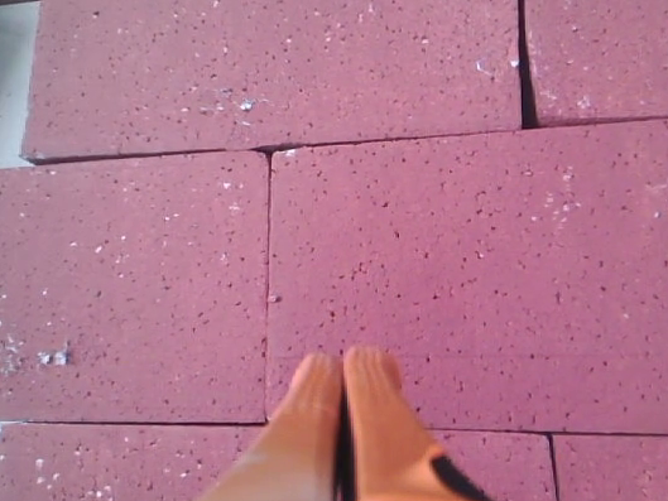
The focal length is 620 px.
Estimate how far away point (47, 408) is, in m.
0.280
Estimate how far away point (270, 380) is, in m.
0.261
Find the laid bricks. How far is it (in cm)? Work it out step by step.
Position in the image: (389, 247)
Opposite edges: (510, 133), (510, 429)
Size in the image = 429 − 133 = 296 px
True size ≈ 11.9 cm
Depth = focal length × true size ÷ size in the image = 620 × 11.9 ÷ 296 = 24.9 cm
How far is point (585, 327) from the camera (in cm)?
23.9
